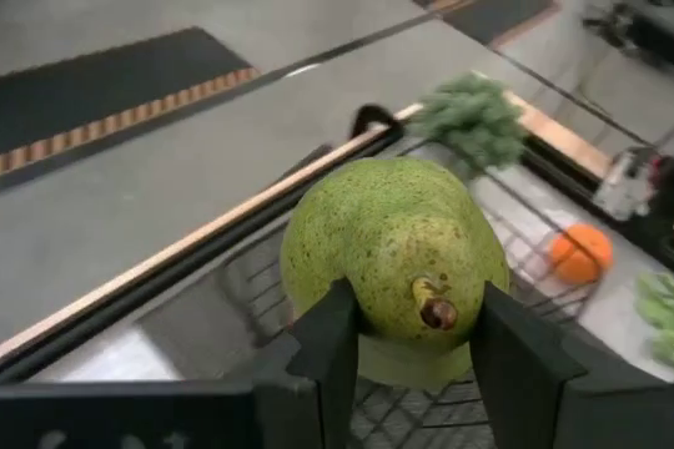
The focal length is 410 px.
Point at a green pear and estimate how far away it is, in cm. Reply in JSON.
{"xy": [388, 230], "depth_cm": 9.6}
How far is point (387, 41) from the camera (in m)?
2.39
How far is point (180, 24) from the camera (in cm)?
204.0
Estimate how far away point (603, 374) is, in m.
0.06
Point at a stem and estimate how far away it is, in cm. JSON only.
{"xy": [438, 311], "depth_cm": 8.5}
